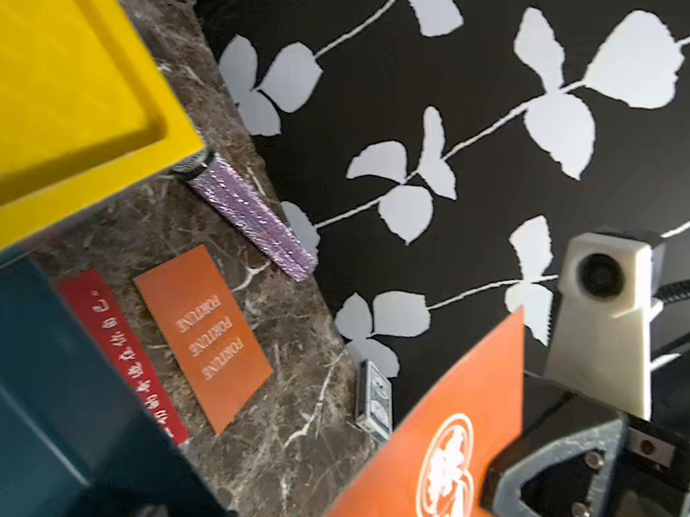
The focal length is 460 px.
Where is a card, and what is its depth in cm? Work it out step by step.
Position in the image: (186, 292)
Endpoints: (169, 262), (245, 403)
Size in pixels = sqrt((245 - 169)^2 + (403 - 262)^2) = 160 px
Real size: about 14.0 cm
Depth = focal length * real size / size in pixels = 460 * 14.0 / 160 = 40.2 cm
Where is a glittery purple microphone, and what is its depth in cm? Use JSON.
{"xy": [208, 174], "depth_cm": 45.3}
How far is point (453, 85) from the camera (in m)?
0.608
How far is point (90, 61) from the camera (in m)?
0.117
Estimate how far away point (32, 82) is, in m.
0.100
